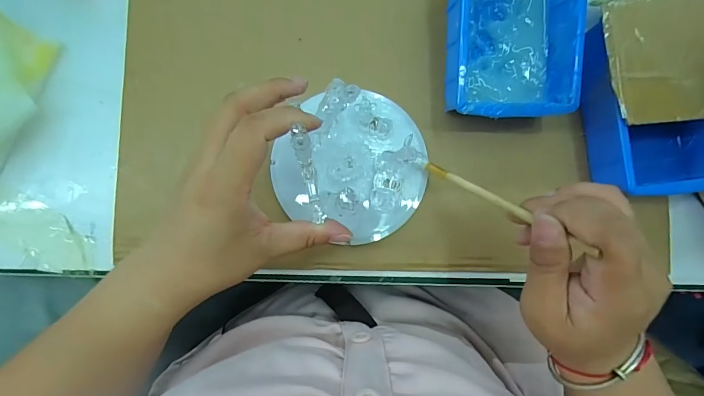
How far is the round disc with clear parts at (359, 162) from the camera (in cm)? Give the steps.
Endpoints: (351, 84), (351, 244)
Real span ≈ 13.0 cm
Span in the image = 244 − 84 = 160 px
Focal length ≈ 380 px
Depth = focal length × real span / span in the image = 380 × 13.0 / 160 = 30.9 cm
